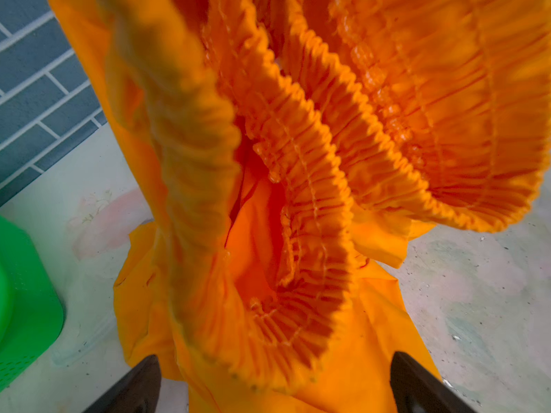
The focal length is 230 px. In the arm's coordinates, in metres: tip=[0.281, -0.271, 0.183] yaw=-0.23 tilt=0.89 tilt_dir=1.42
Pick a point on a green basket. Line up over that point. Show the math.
Green basket: at (5, 309)
Going straight down, the gripper lands at: (289, 348)
Error right in the picture ≈ -0.261 m
Error up in the picture ≈ 0.035 m
Picture right, in the arm's axes = (cos(yaw), sin(yaw)) = (cos(-0.23), sin(-0.23)) = (0.974, -0.228)
Picture up, in the arm's axes = (-sin(yaw), cos(yaw)) = (0.228, 0.974)
Move = error right × picture right + error up × picture up = -0.261 × (0.974, -0.228) + 0.035 × (0.228, 0.974) = (-0.246, 0.094) m
Target = tip + move = (0.281, -0.271) + (-0.246, 0.094) = (0.035, -0.177) m
Length of the move = √((-0.246)² + 0.094²) = 0.263 m
Lined up before the move (within 0.02 m)? 0.263 ≥ 0.02, so no
